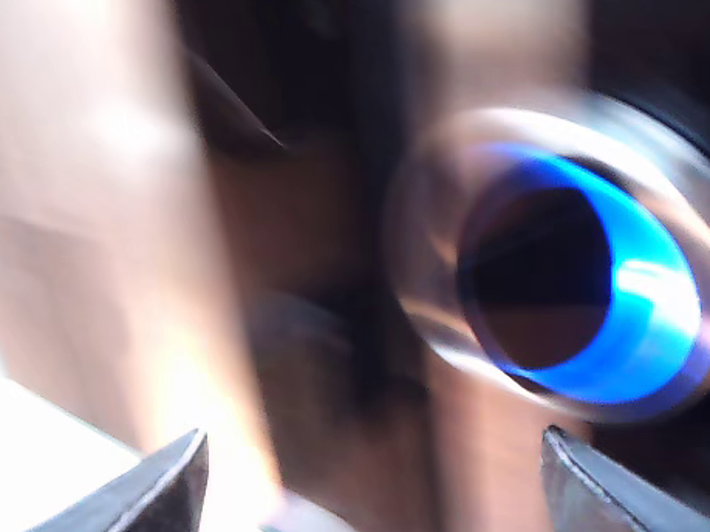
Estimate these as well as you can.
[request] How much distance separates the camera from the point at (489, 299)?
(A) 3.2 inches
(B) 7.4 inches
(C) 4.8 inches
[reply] (C)
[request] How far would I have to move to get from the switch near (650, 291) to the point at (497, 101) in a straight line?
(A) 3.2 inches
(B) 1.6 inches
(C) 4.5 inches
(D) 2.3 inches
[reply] (B)
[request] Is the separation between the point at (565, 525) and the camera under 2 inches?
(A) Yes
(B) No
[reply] (B)
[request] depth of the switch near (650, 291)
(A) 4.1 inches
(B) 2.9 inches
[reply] (A)
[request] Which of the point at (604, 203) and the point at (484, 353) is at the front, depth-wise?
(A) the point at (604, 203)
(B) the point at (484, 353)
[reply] (A)
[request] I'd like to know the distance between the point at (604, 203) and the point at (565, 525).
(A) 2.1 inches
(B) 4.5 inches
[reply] (A)
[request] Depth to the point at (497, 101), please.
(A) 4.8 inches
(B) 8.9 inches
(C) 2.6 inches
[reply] (A)
